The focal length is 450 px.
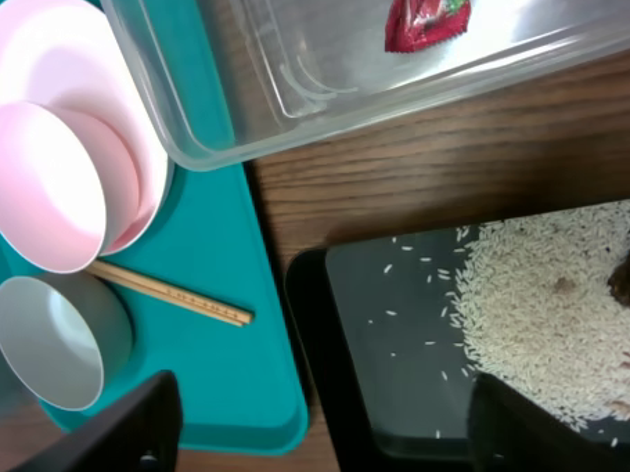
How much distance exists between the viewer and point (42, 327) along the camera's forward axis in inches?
15.93

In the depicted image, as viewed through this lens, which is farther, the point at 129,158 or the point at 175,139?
the point at 129,158

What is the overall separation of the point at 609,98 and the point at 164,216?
29.0 centimetres

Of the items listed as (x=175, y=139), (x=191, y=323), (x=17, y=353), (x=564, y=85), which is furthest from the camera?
(x=17, y=353)

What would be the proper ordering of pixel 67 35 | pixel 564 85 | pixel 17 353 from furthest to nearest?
pixel 17 353
pixel 67 35
pixel 564 85

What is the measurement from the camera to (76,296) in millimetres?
352

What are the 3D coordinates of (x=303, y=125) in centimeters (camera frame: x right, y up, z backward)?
(-0.7, 6.7, -27.1)

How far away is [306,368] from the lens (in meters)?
0.331

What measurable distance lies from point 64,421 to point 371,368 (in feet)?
1.078

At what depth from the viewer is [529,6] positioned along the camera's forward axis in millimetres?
213

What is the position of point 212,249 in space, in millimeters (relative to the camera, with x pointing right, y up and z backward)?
(-75, -10, -330)

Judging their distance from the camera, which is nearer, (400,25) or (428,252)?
(400,25)

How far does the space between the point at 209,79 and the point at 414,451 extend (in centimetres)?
28.6

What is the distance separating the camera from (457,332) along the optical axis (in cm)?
27.5

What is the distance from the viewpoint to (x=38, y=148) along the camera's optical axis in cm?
35.3

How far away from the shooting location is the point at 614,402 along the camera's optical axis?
0.821 feet

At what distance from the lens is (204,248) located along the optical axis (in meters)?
0.333

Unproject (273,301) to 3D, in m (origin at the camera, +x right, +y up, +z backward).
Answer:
(-0.028, -0.044, -0.307)

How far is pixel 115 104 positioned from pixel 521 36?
0.262 metres

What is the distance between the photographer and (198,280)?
34.5 centimetres

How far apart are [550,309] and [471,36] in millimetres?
153

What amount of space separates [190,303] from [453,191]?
0.210 m

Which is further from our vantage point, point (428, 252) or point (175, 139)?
point (428, 252)
